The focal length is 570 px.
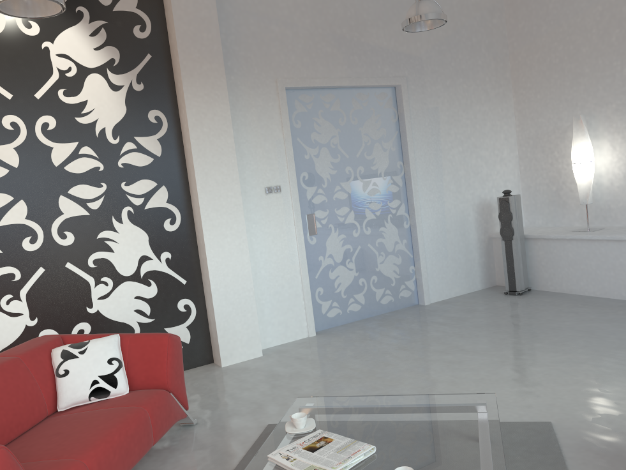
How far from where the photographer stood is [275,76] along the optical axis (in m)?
5.45

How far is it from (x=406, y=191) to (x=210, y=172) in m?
2.43

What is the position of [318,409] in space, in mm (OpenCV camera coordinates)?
(31, 938, 3045)

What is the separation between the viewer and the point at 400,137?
249 inches

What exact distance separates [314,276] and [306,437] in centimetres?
320

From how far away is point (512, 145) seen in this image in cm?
710

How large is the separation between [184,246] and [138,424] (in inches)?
87.6

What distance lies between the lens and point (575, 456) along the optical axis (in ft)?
9.22

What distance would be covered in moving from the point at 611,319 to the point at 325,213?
111 inches

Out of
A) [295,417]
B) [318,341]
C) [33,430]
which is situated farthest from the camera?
[318,341]

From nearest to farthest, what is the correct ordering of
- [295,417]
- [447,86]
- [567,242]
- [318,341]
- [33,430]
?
1. [295,417]
2. [33,430]
3. [318,341]
4. [567,242]
5. [447,86]

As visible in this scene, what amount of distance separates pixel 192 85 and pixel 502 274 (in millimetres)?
4292

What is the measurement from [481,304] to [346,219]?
174 cm

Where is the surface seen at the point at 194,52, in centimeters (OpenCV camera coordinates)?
(-102, -156, 485)

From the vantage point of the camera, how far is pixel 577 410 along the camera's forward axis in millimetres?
3302

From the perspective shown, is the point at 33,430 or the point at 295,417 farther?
the point at 33,430

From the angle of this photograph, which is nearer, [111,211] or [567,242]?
[111,211]

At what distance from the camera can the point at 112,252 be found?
4727 millimetres

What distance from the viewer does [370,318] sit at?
20.1 feet

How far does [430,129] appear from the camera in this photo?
21.1 feet

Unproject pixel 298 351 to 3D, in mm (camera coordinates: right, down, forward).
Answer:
(-129, 1070, 5206)

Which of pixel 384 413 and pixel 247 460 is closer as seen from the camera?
pixel 384 413

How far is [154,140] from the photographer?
192 inches
